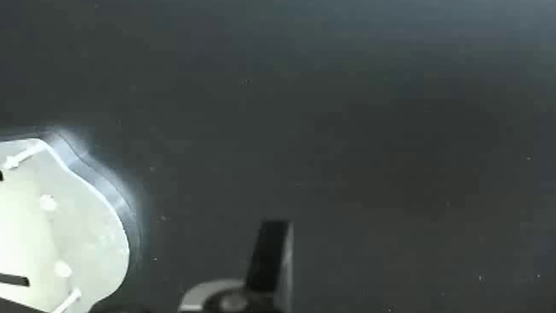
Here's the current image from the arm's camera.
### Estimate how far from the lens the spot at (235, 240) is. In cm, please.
56.0

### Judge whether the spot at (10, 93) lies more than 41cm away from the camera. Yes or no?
Yes

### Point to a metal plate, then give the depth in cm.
(8, 217), 63.9cm

